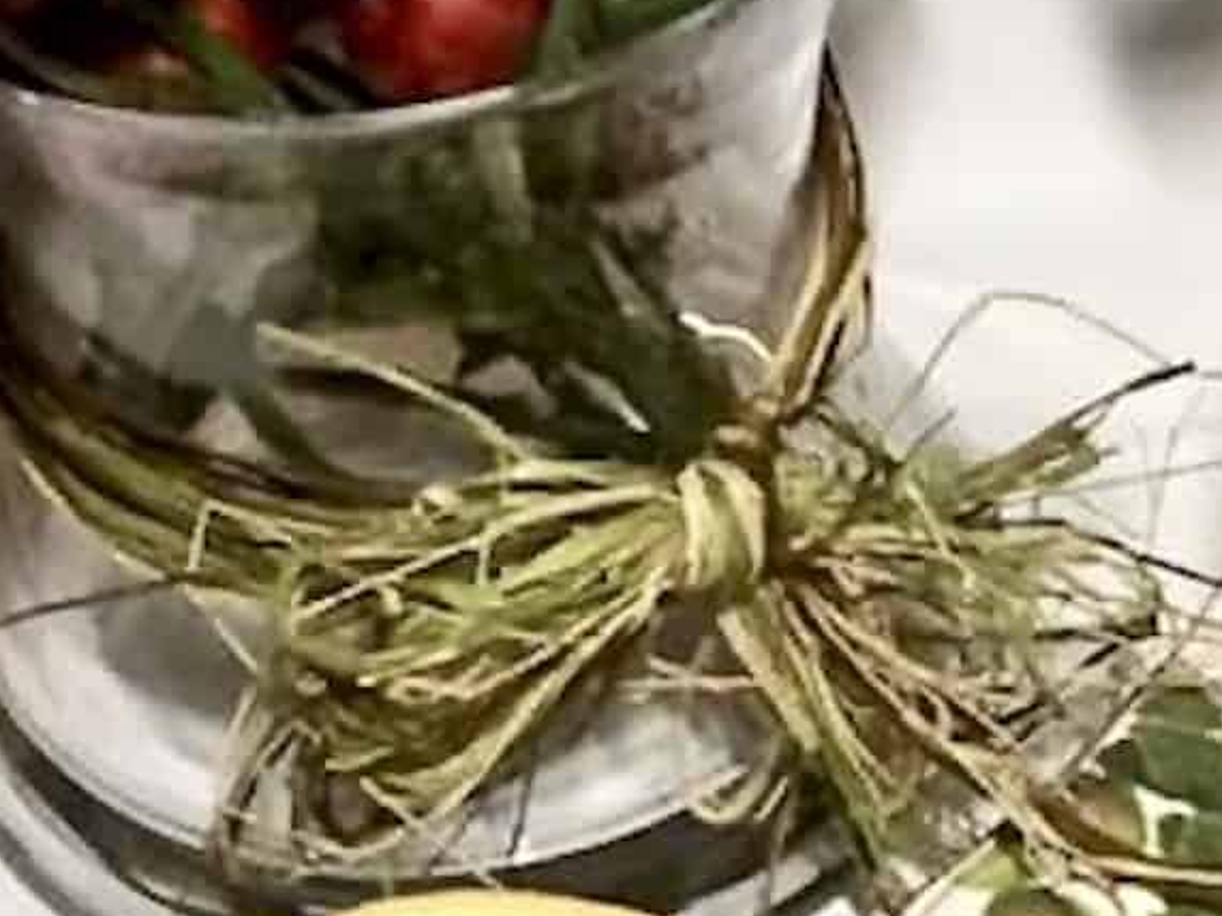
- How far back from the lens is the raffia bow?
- 34.1 in.
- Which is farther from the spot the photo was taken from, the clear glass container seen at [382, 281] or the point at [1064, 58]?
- I'd go with the point at [1064, 58].
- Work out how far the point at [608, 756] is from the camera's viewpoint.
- 36.0 in.
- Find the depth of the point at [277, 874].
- That's 35.9 in.
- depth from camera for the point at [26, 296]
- I'd say 34.4 in.
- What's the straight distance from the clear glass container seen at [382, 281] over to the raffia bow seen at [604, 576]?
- Around 1.6 in.
